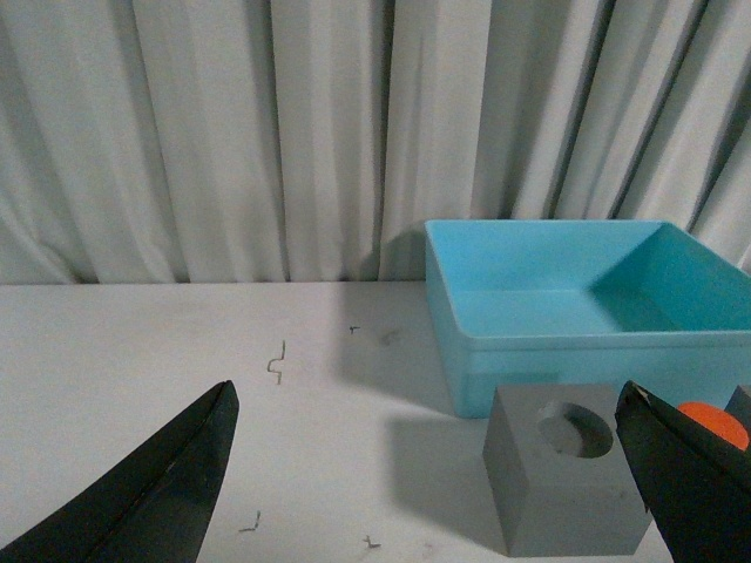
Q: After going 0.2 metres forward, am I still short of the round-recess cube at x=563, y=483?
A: No
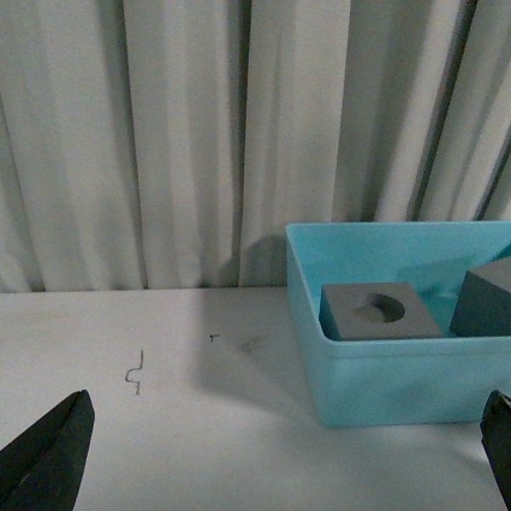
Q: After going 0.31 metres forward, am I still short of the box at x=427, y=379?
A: No
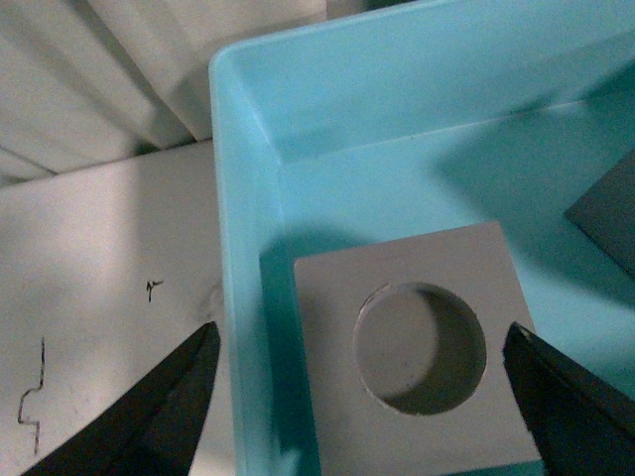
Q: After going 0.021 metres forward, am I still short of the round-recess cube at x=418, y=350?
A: Yes
